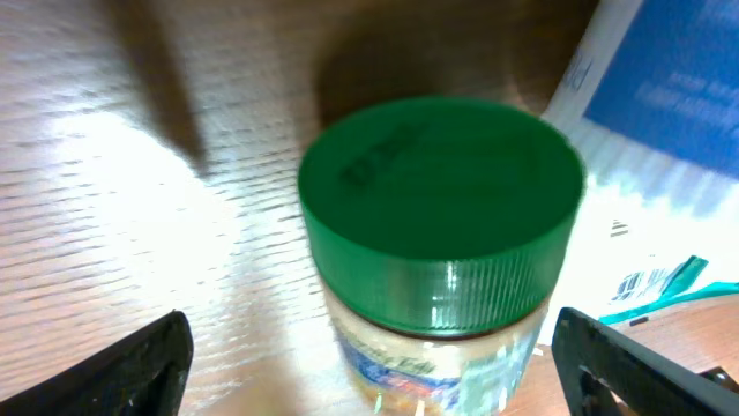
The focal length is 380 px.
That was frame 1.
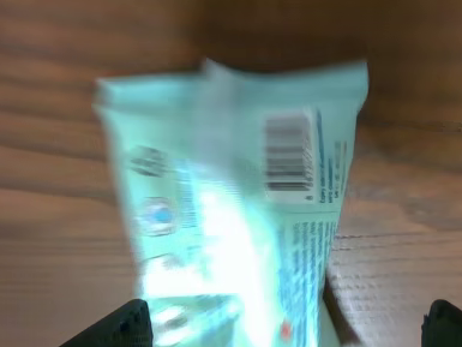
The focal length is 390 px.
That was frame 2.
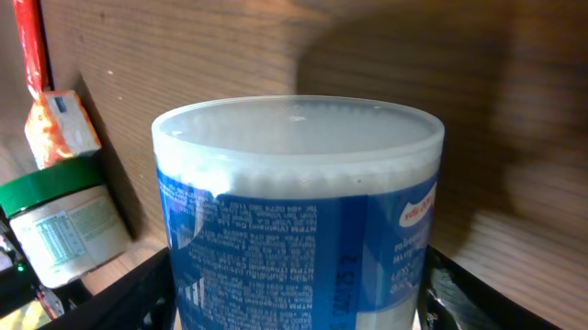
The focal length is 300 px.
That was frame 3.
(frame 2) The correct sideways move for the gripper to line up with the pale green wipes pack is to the left.
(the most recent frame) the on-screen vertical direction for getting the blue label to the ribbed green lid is up
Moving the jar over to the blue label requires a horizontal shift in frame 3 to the right.
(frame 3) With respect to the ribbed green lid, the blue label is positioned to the right in the frame.
